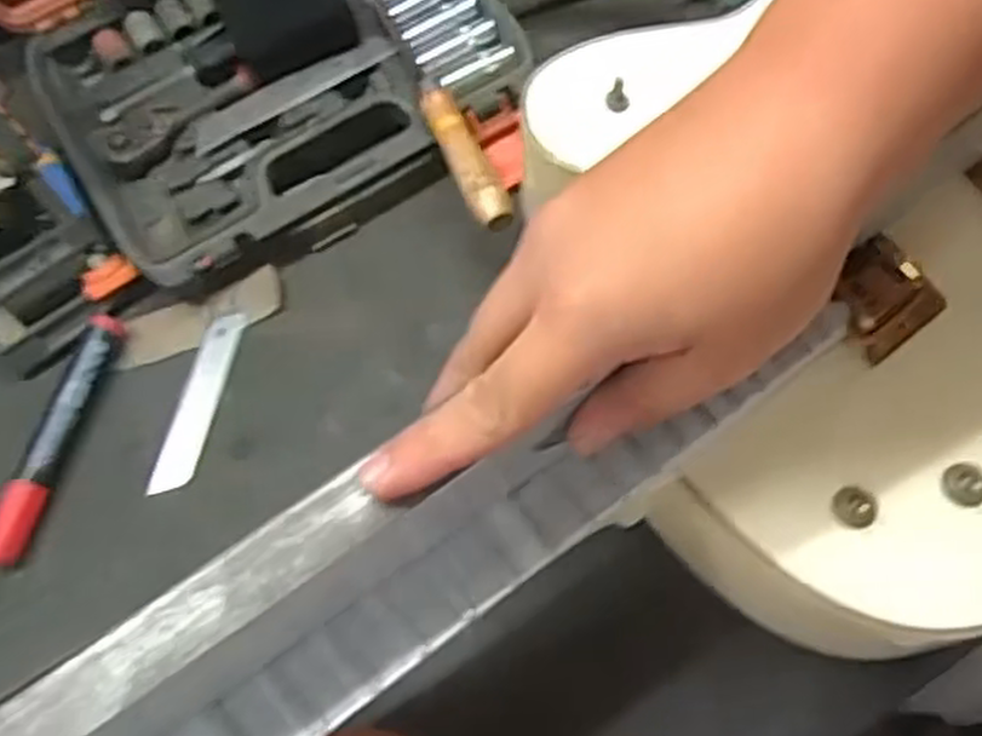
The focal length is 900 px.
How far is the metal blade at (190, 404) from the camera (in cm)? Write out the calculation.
Endpoints: (232, 314), (165, 493)
Physical size ≈ 10.2 cm
Size in pixels = √((232 - 165)² + (493 - 314)²) = 191 px
Distance from the camera = focal length × physical size / size in pixels = 900 × 10.2 / 191 = 48.1 cm
